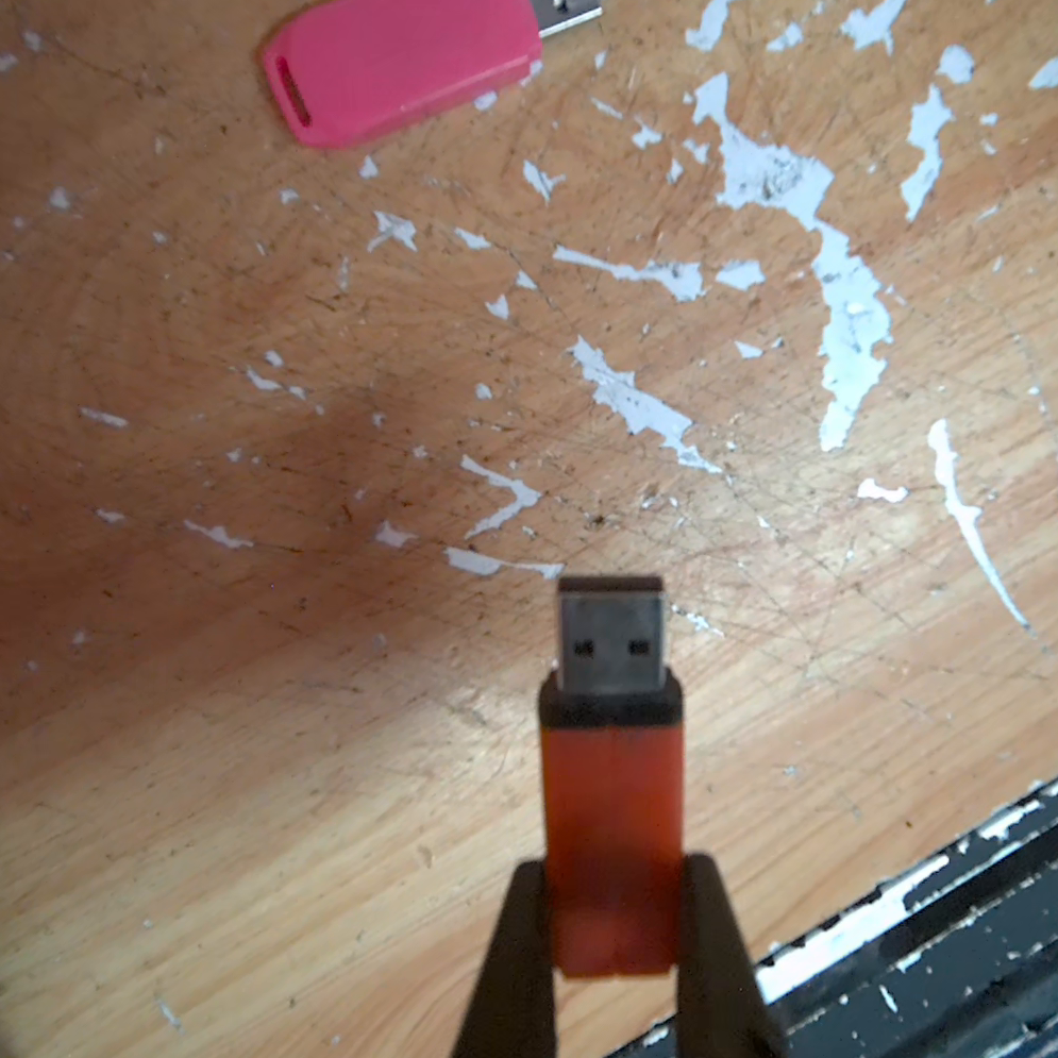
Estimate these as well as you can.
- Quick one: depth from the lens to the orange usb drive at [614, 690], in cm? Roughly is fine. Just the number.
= 8
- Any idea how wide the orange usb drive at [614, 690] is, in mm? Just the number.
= 16
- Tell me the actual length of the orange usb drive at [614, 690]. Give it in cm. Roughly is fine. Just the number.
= 5
